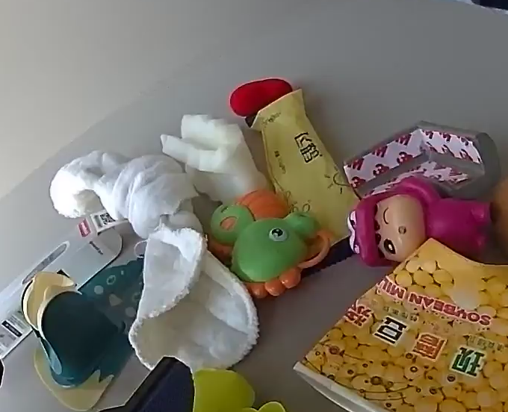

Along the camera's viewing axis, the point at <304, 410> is 185mm out.
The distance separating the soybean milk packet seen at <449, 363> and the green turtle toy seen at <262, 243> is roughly 103mm.
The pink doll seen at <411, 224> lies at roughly 193mm from the camera.
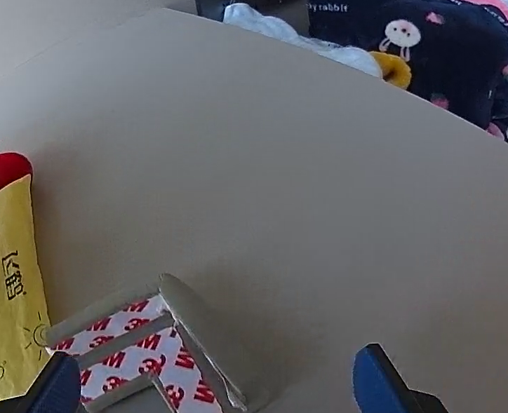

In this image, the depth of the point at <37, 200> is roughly 231mm.
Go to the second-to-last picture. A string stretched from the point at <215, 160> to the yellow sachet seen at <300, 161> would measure 51mm.
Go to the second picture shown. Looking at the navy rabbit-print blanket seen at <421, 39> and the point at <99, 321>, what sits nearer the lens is the point at <99, 321>.
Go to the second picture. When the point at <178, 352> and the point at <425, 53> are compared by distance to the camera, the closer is the point at <178, 352>.
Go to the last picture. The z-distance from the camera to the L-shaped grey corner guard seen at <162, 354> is 147mm.
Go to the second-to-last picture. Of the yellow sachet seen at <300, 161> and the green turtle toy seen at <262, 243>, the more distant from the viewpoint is the yellow sachet.
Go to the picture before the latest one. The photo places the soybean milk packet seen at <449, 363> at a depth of 160mm.
